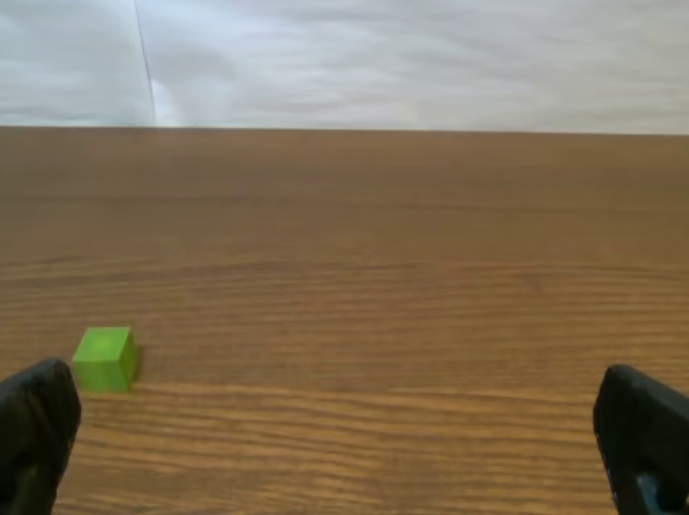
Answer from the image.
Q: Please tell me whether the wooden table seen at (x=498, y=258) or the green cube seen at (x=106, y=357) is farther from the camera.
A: Between the green cube seen at (x=106, y=357) and the wooden table seen at (x=498, y=258), the one that lies farther from the camera is the wooden table.
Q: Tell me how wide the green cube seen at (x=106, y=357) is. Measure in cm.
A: Side to side, the width of the green cube seen at (x=106, y=357) is about 3.5 cm.
